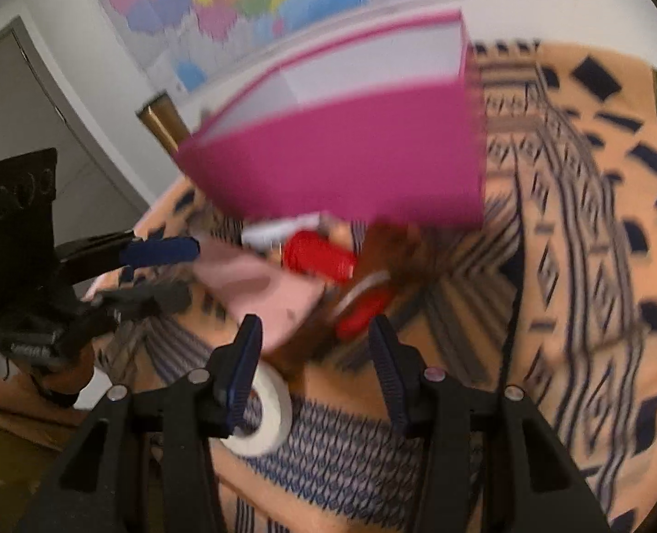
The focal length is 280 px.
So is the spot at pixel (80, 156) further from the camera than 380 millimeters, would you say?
yes
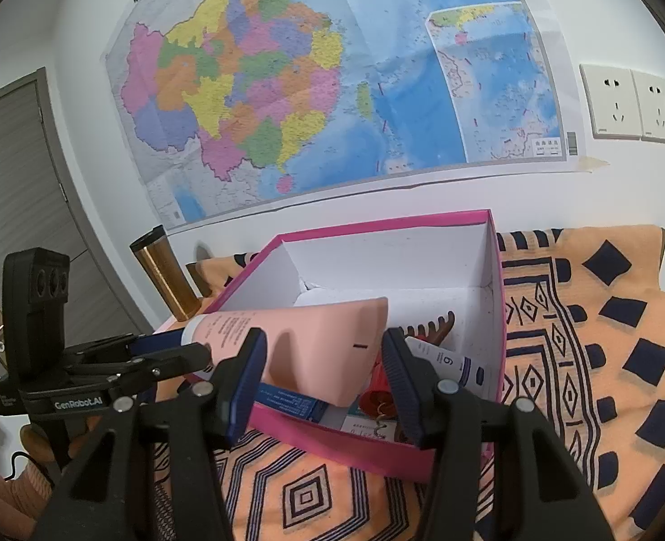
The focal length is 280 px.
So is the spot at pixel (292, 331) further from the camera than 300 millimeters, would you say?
no
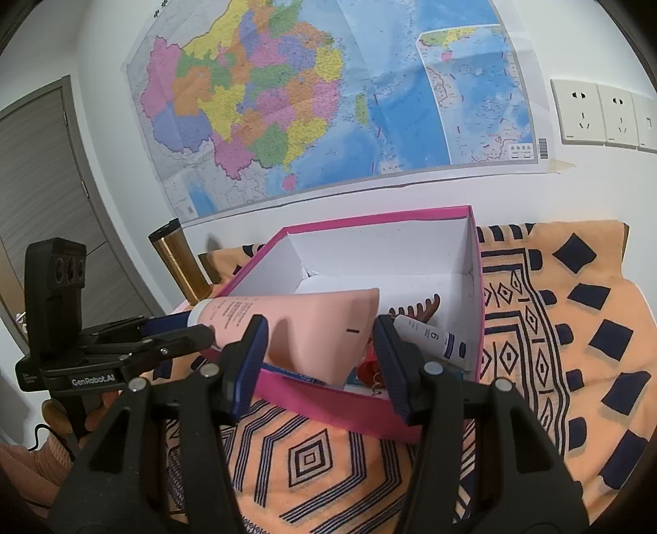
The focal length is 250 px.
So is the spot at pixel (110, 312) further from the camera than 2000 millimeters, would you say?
no
